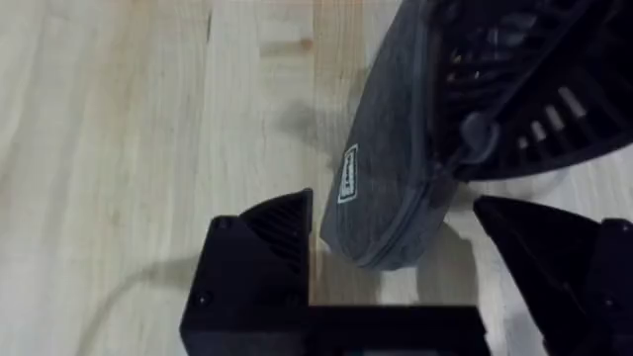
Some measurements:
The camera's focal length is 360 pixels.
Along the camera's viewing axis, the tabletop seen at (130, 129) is 28 centimetres out.
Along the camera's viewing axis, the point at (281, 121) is 29 centimetres out.
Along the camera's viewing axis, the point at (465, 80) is 13 centimetres out.
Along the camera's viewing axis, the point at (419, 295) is 26 centimetres out.
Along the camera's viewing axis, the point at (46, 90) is 29 centimetres out.
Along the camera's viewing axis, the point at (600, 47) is 11 centimetres out.
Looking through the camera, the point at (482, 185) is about 29 centimetres away.
